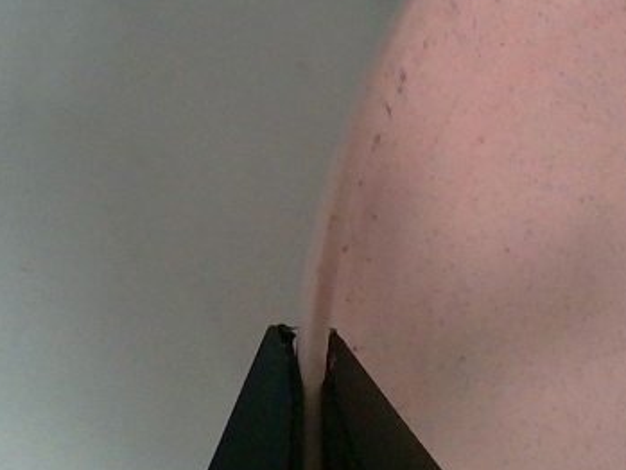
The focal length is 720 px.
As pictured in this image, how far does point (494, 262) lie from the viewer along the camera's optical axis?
13.8 centimetres

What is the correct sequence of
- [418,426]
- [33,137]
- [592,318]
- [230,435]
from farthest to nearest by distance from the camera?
[33,137], [592,318], [418,426], [230,435]

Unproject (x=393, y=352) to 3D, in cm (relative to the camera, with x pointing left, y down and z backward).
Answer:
(-1.3, 2.0, -12.6)

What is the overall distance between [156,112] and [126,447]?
0.09m

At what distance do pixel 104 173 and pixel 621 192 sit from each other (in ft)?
0.40

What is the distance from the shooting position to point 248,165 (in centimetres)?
20.1

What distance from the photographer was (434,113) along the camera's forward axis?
0.13 meters

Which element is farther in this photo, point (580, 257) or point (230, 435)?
point (580, 257)

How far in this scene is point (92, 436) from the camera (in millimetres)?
180

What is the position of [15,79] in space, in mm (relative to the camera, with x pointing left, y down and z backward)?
(79, -41, -181)

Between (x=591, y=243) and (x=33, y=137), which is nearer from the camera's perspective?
(x=591, y=243)

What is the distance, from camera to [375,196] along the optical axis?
123 mm

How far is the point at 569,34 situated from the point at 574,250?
4.3 cm

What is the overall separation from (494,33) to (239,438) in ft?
0.31

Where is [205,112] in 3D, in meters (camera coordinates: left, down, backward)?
(0.030, -0.035, -0.198)

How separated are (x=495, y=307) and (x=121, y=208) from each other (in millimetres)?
100

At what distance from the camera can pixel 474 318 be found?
136 millimetres

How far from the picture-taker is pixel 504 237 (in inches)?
5.48

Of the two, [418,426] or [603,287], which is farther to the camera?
[603,287]

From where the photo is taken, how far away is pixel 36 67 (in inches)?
7.22

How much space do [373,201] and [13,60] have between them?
0.12m

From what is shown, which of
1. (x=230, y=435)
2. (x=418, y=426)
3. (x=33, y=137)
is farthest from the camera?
(x=33, y=137)

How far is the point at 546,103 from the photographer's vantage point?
0.476 feet
